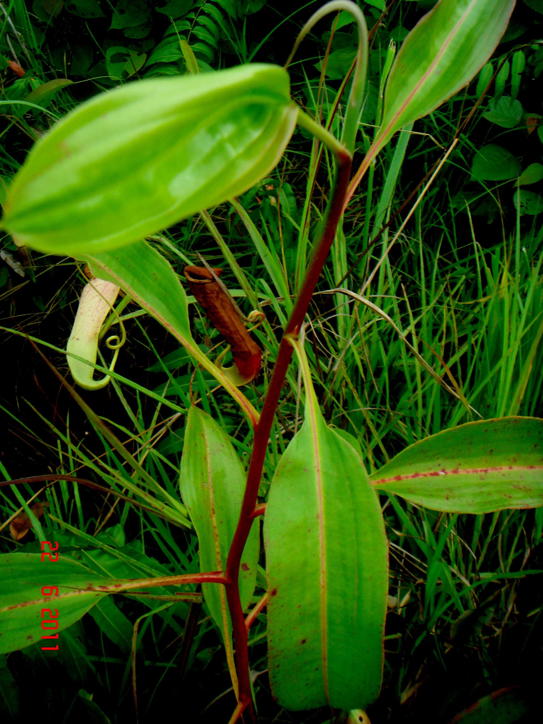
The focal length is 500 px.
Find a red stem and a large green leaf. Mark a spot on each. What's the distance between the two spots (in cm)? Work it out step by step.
Red stem: pixel (269, 421), depth ≈ 22.8 cm
Large green leaf: pixel (325, 571), depth ≈ 21.8 cm
Offset across the image ≈ 6.9 cm
Depth offset = 22.8 - 21.8 = 1.0 cm
Straight-line distance = √(offset across the image² + depth offset²) = √(6.9² + 1.0²) = 7.0 cm
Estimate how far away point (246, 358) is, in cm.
30.2
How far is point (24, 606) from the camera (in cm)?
27.7
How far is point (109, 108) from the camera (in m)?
0.122
